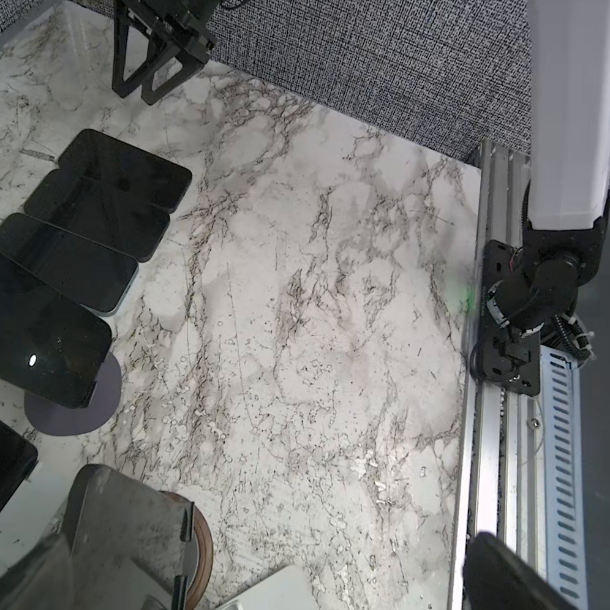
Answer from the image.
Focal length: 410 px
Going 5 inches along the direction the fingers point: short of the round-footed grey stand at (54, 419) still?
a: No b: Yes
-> b
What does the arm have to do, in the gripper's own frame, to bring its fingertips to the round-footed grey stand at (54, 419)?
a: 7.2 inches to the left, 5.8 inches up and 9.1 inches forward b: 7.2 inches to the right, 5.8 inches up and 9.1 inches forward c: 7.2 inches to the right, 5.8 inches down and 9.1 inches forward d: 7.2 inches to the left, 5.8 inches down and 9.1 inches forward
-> d
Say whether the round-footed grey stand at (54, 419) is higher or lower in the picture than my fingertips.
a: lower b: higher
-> b
